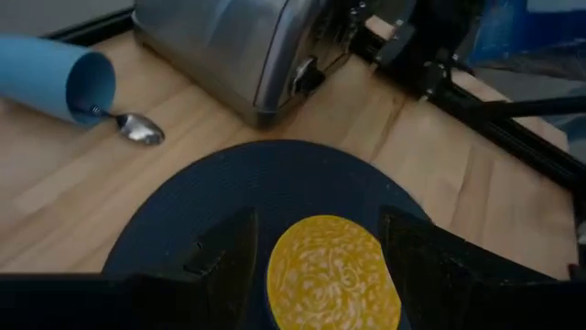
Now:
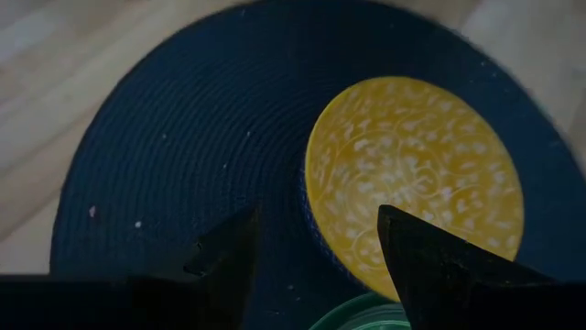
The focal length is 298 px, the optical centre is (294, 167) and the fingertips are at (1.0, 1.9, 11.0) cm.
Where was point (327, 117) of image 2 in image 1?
[281, 243]
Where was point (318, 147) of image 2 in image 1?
[276, 259]
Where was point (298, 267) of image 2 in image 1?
out of view
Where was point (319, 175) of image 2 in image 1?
[276, 279]
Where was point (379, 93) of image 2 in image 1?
[313, 223]
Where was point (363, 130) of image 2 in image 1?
[306, 244]
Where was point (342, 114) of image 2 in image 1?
[291, 237]
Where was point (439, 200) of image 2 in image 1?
[359, 291]
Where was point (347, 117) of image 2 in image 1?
[294, 238]
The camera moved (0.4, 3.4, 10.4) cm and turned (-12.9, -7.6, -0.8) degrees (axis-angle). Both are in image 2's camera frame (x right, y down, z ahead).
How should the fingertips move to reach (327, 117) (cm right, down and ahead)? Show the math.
Same point in image 1: (281, 243)
Lens distortion: small
Corrected for the turn = (281, 243) rotated by (12.9, 7.6, 0.8) degrees = (320, 174)
Parallax in y = 174 − 117 = 57 px
Pixels from centre = 174 − 167 = 7 px
Depth = (focal length × move down − pixels from centre × move ahead) ÷ parallax = (298 × 3.4 − 7 × 10.4) ÷ 57 = (1013.2 − 72.8) ÷ 57 = 940.4 ÷ 57 = 16.5 cm
Right of the camera = (x − centre x) × depth ÷ focal length = (327 − 294) × 16.5 ÷ 298 = 1.8 cm
Down from the camera = (y − centre y) × depth ÷ focal length = (117 − 167) × 16.5 ÷ 298 = -2.8 cm
From the fingertips = (right, down, depth) − fingertips = (1.8, -2.8, 16.5) − (1.0, 1.9, 11.0) = (0.8, -4.7, 5.5) cm
Between the fingers? no
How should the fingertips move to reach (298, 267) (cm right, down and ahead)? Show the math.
Same point in image 1: out of view, so can't triangulate
Depth by eye ≈ 18.4 cm
Right of the camera = (x − centre x) × depth ÷ focal length = (298 − 294) × 18.4 ÷ 298 = 0.2 cm
Down from the camera = (y − centre y) × depth ÷ focal length = (267 − 167) × 18.4 ÷ 298 = 6.2 cm
From the fingertips = (right, down, depth) − fingertips = (0.2, 6.2, 18.4) − (1.0, 1.9, 11.0) = (-0.8, 4.3, 7.4) cm
Between the fingers? no
